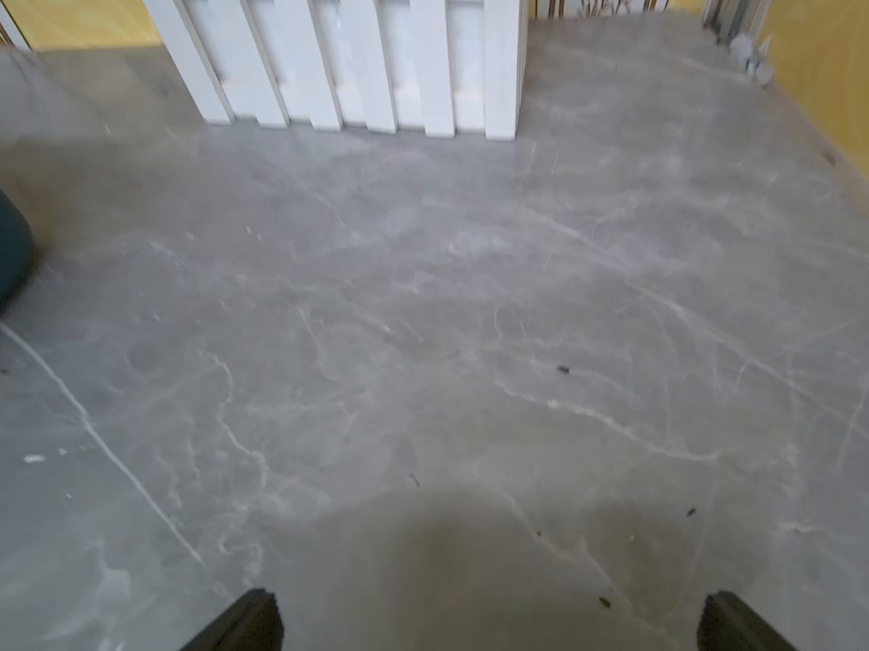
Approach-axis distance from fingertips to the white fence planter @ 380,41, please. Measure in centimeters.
22.9 centimeters.
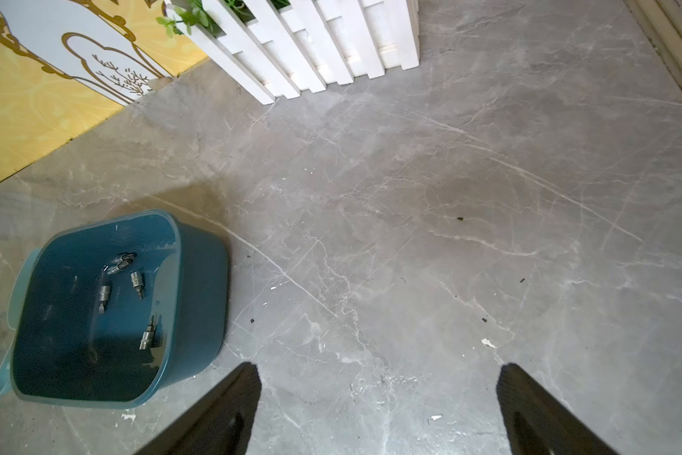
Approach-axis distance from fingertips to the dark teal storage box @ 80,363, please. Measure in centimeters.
15.3 centimeters.
